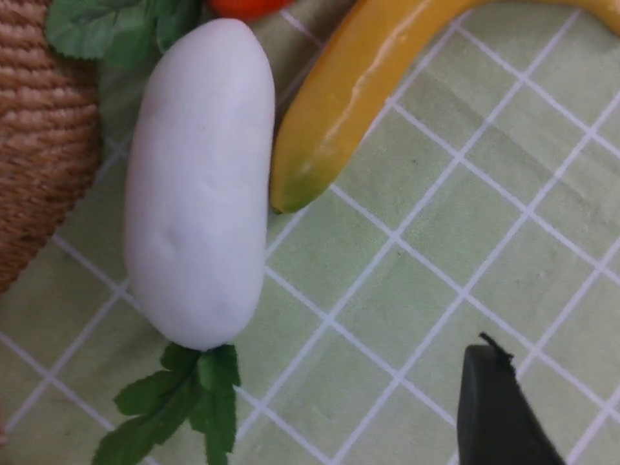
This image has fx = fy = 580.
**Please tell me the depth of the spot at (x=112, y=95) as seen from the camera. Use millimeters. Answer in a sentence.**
The spot at (x=112, y=95) lies at roughly 270 millimeters from the camera.

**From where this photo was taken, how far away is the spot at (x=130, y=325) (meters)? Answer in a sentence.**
The estimated depth of the spot at (x=130, y=325) from the camera is 0.26 meters.

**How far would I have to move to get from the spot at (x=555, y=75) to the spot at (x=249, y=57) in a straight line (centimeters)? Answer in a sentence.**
The direct distance between the spot at (x=555, y=75) and the spot at (x=249, y=57) works out to 15 centimeters.

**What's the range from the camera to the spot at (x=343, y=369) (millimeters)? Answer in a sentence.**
Along the camera's viewing axis, the spot at (x=343, y=369) is 252 millimeters out.

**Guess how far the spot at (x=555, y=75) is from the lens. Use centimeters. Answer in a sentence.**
From where the picture was taken, the spot at (x=555, y=75) is about 27 centimeters away.

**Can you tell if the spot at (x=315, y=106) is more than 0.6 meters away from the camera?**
No

